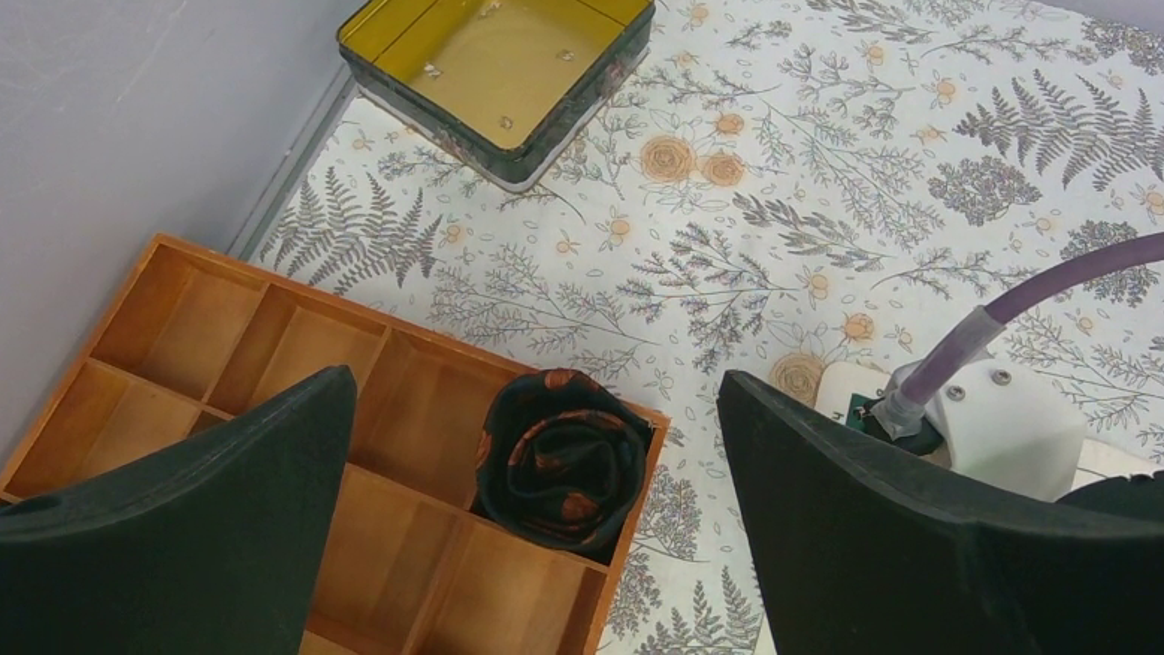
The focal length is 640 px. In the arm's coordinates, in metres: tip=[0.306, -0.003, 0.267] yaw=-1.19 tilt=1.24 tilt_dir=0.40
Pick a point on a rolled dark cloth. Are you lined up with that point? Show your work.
Rolled dark cloth: at (565, 453)
Where the gripper would land, going straight down: (561, 478)
Gap right in the picture ≈ 0.003 m
Gap up in the picture ≈ 0.012 m
Picture right, in the arm's axes = (cos(yaw), sin(yaw)) = (cos(-1.19), sin(-1.19)) = (0.372, -0.928)
Picture up, in the arm's axes = (-sin(yaw), cos(yaw)) = (0.928, 0.372)
Move = gap right × picture right + gap up × picture up = 0.003 × (0.372, -0.928) + 0.012 × (0.928, 0.372) = (0.012, 0.002) m
Goal = tip + move = (0.306, -0.003) + (0.012, 0.002) = (0.318, -0.001) m
Distance to move = √(0.012² + 0.002²) = 0.012 m
Lined up (within 0.02 m)? 0.012 < 0.02, so yes
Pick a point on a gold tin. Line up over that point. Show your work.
Gold tin: at (570, 124)
Where the gripper would land, going straight down: (561, 478)
Gap right in the picture ≈ 0.006 m
Gap up in the picture ≈ 0.247 m
Picture right, in the arm's axes = (cos(yaw), sin(yaw)) = (cos(-1.19), sin(-1.19)) = (0.372, -0.928)
Picture up, in the arm's axes = (-sin(yaw), cos(yaw)) = (0.928, 0.372)
Move = gap right × picture right + gap up × picture up = 0.006 × (0.372, -0.928) + 0.247 × (0.928, 0.372) = (0.231, 0.086) m
Goal = tip + move = (0.306, -0.003) + (0.231, 0.086) = (0.537, 0.083) m
Distance to move = √(0.231² + 0.086²) = 0.246 m
Already lined up (within 0.02 m)? 0.246 ≥ 0.02, so no
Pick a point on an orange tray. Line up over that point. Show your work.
Orange tray: at (211, 341)
Where the gripper would land, going straight down: (561, 478)
Gap right in the picture ≈ -0.235 m
Gap up in the picture ≈ 0.092 m
Picture right, in the arm's axes = (cos(yaw), sin(yaw)) = (cos(-1.19), sin(-1.19)) = (0.372, -0.928)
Picture up, in the arm's axes = (-sin(yaw), cos(yaw)) = (0.928, 0.372)
Move = gap right × picture right + gap up × picture up = -0.235 × (0.372, -0.928) + 0.092 × (0.928, 0.372) = (-0.002, 0.252) m
Goal = tip + move = (0.306, -0.003) + (-0.002, 0.252) = (0.304, 0.249) m
Distance to move = √((-0.002)² + 0.252²) = 0.252 m
Already lined up (within 0.02 m)? 0.252 ≥ 0.02, so no
